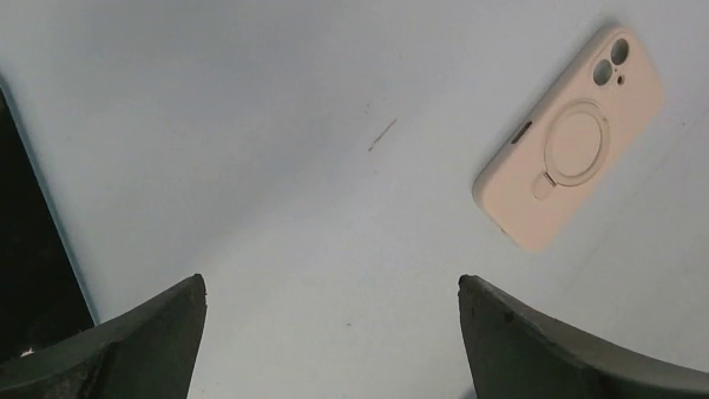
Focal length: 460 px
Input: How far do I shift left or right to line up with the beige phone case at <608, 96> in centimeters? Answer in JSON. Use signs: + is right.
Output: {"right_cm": 18.6}
